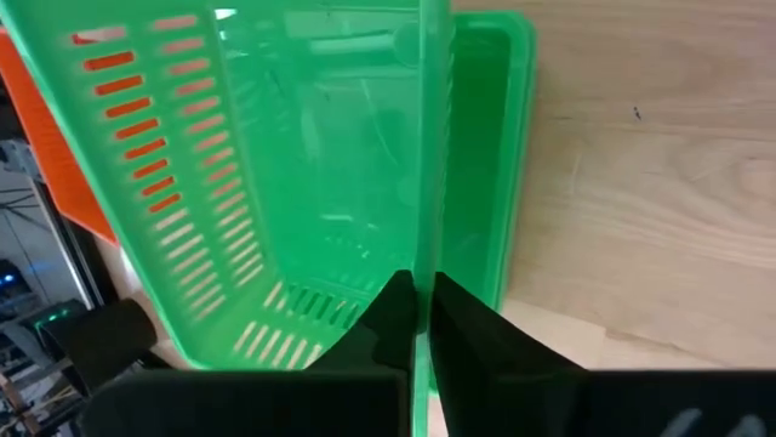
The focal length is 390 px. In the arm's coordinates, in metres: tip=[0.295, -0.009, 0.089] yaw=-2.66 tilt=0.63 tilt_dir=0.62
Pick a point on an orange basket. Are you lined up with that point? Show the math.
Orange basket: at (66, 181)
Spot straight below the gripper: (540, 188)
Error right in the picture ≈ -0.387 m
Error up in the picture ≈ -0.047 m
Picture right, in the arm's axes = (cos(yaw), sin(yaw)) = (cos(-2.66), sin(-2.66)) = (-0.886, -0.463)
Picture up, in the arm's axes = (-sin(yaw), cos(yaw)) = (0.463, -0.886)
Move = error right * picture right + error up * picture up = -0.387 * (-0.886, -0.463) + (-0.047) * (0.463, -0.886) = (0.321, 0.221) m
Target = tip + move = (0.295, -0.009) + (0.321, 0.221) = (0.616, 0.212) m
Length of the move = sqrt(0.321^2 + 0.221^2) = 0.390 m
Lined up (within 0.02 m)? 0.390 >= 0.02, so no
